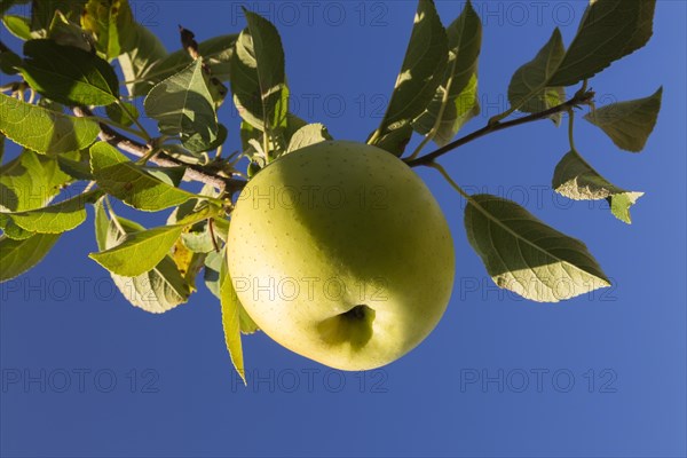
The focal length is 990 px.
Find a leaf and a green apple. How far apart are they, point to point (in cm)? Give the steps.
Leaf: pixel (529, 252), depth ~ 36.0 cm
Green apple: pixel (341, 255), depth ~ 31.2 cm
Offset in the image plane ~ 6.8 cm
Depth offset = 36.0 - 31.2 = 4.8 cm
Distance = sqrt(offset in the image plane**2 + depth offset**2) = sqrt(6.8**2 + 4.8**2) = 8.3 cm
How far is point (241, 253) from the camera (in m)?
0.33
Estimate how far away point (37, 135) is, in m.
0.35
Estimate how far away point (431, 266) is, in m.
0.32
